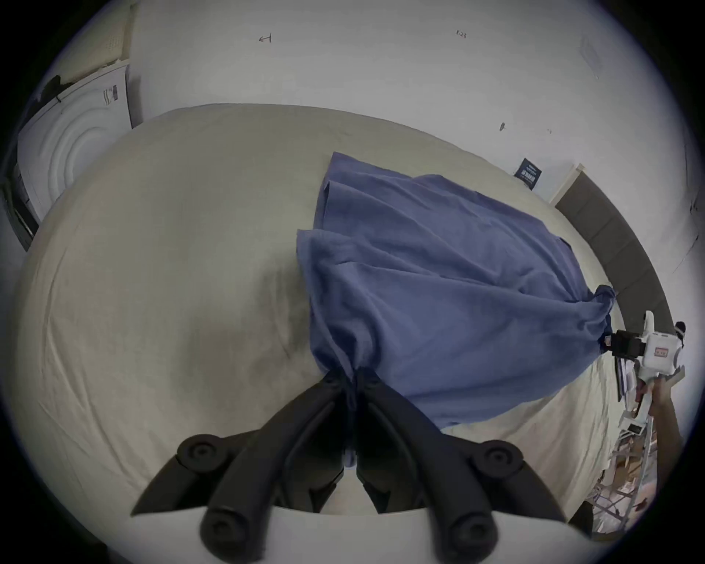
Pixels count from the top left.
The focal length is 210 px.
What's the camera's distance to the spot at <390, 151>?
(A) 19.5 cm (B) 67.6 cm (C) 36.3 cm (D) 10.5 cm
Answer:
(C) 36.3 cm
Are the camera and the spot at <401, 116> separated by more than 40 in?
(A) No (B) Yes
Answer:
(A) No
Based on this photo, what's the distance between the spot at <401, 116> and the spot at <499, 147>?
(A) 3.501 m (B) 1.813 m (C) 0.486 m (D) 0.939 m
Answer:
(C) 0.486 m
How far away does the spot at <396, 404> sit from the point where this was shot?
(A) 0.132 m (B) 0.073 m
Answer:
(B) 0.073 m
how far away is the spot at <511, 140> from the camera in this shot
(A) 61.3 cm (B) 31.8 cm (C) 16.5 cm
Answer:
(A) 61.3 cm
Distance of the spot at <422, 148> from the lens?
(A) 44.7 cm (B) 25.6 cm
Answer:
(A) 44.7 cm
